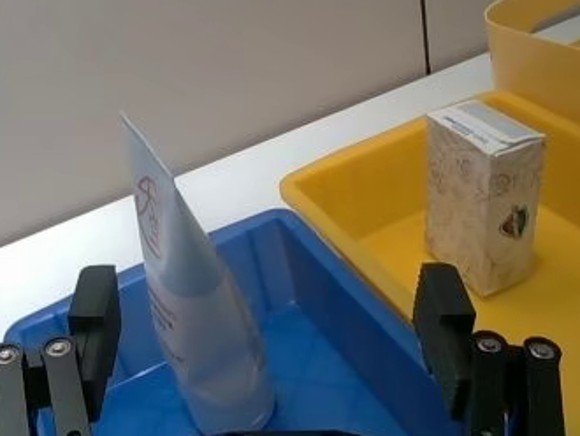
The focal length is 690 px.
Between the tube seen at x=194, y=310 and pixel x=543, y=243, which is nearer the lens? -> the tube seen at x=194, y=310
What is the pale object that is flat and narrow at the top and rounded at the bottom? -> A squeeze tube
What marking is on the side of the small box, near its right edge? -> A small dark emblem
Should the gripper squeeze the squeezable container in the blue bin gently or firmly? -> Gently
